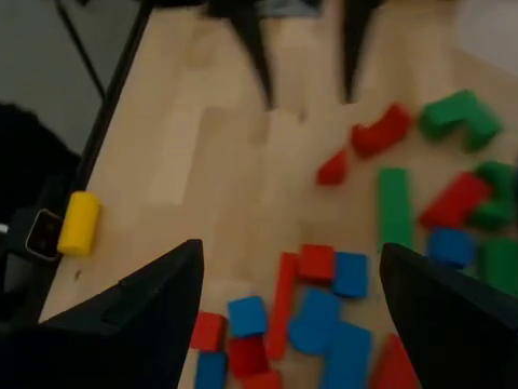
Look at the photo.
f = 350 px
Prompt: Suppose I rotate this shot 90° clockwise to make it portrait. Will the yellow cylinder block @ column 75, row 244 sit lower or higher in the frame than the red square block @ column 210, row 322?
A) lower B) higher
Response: B)

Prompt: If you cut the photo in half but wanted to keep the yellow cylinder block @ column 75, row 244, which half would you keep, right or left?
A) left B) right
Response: A)

